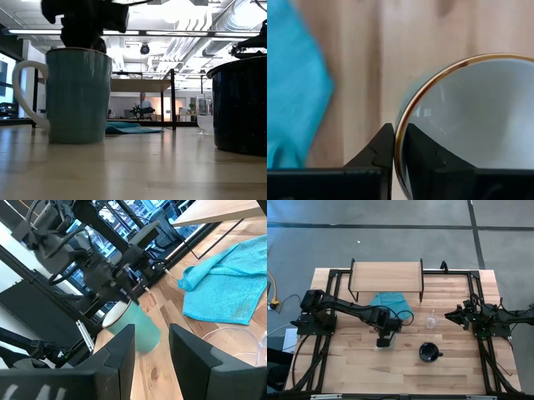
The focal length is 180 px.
Which of point (x=282, y=49) and point (x=439, y=158) is the camera farther from?
=> point (x=282, y=49)
Find the distance between point (x=340, y=148) and the camera. In meters, please. Just the number.
=> 0.208
What's the camera's distance to point (x=272, y=144)? In meters, please. Just the number.
=> 0.177
is the camera less than 0.1 m away from point (x=411, y=91)
=> No
